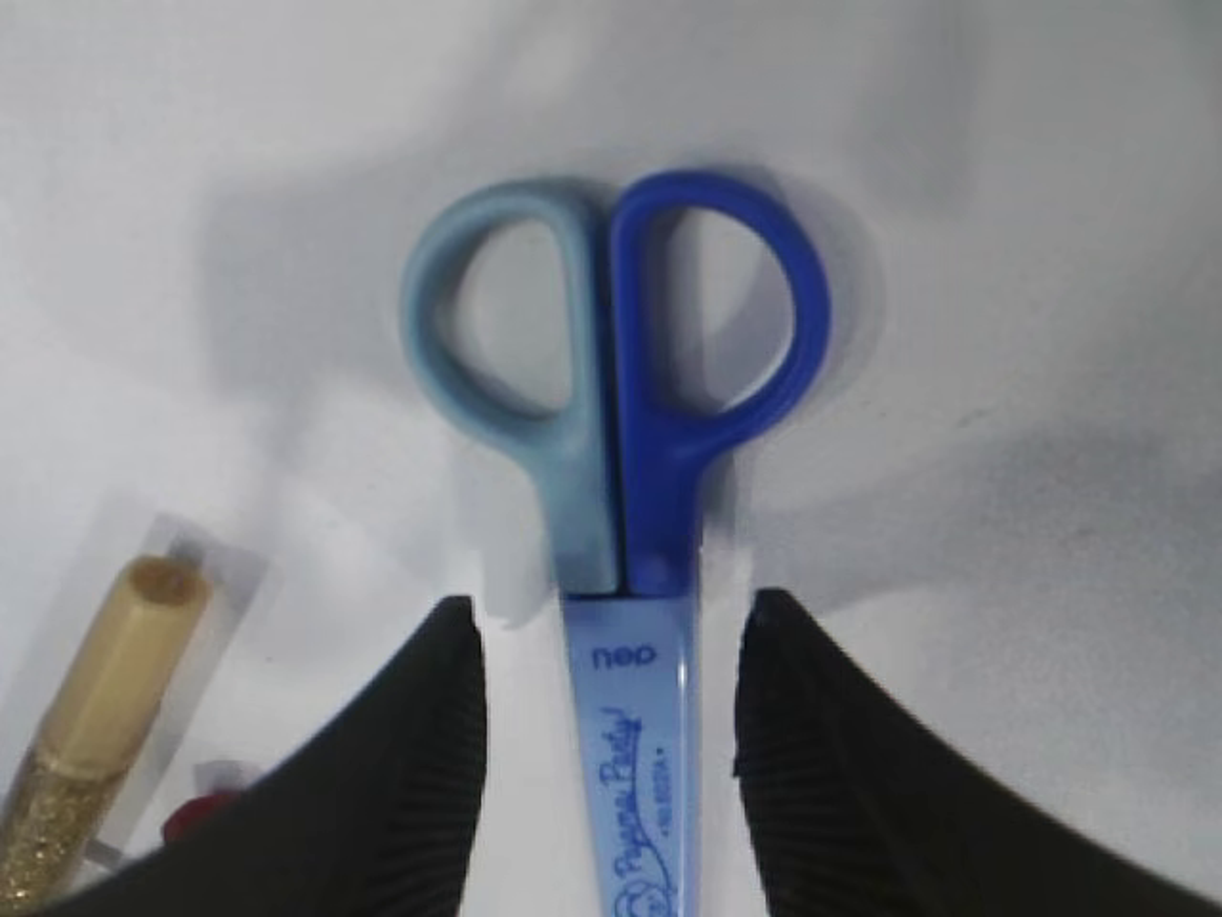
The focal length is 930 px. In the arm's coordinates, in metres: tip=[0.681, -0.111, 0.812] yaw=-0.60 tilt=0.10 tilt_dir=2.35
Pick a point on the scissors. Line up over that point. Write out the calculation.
Scissors: at (621, 440)
Spot straight below the gripper: (607, 603)
Gap right in the picture ≈ 0.001 m
Gap up in the picture ≈ 0.023 m
Picture right, in the arm's axes = (cos(yaw), sin(yaw)) = (cos(-0.60), sin(-0.60)) = (0.825, -0.565)
Picture up, in the arm's axes = (-sin(yaw), cos(yaw)) = (0.565, 0.825)
Move = gap right * picture right + gap up * picture up = 0.001 * (0.825, -0.565) + 0.023 * (0.565, 0.825) = (0.014, 0.018) m
Goal = tip + move = (0.681, -0.111) + (0.014, 0.018) = (0.695, -0.093) m
Length of the move = sqrt(0.014^2 + 0.018^2) = 0.023 m
Lined up before the move (within 0.02 m)? 0.023 >= 0.02, so no
